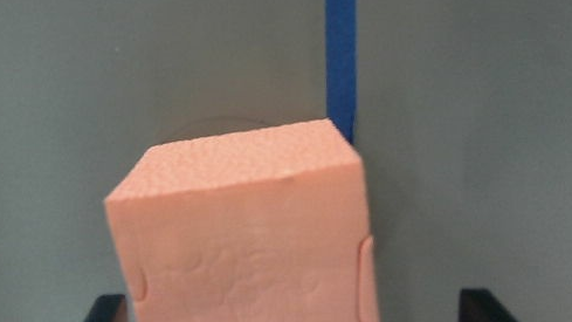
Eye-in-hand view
**lateral/vertical alignment correction for the orange block
Answer in millimetres.**
left by 14, up by 34

